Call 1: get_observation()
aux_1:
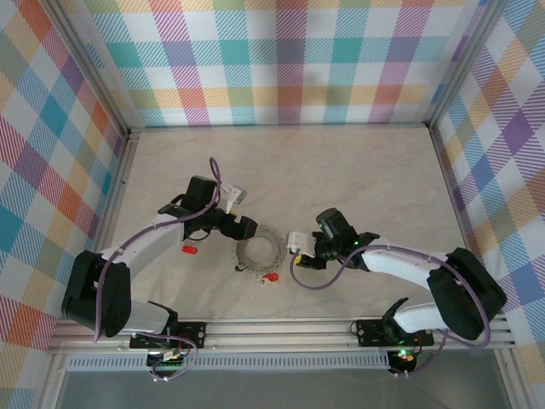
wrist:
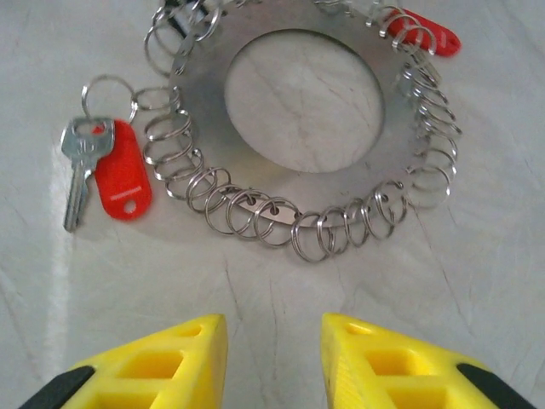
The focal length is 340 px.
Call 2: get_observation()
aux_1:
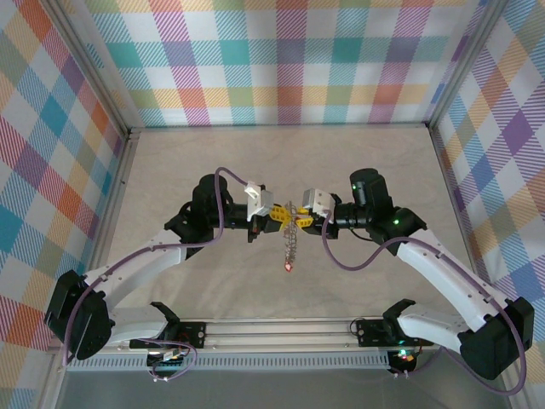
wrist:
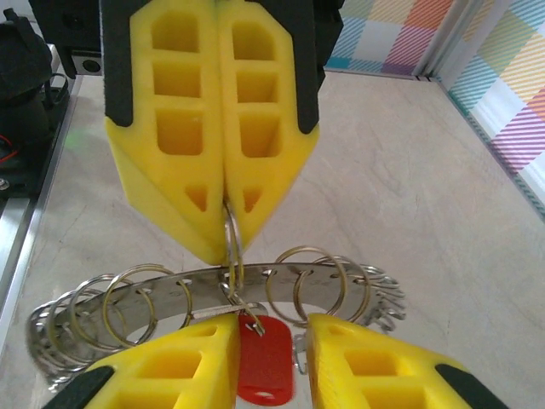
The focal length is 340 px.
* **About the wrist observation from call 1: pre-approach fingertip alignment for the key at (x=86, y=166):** left 3.3 inches, up 0.9 inches
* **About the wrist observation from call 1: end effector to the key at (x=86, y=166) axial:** 2.9 inches
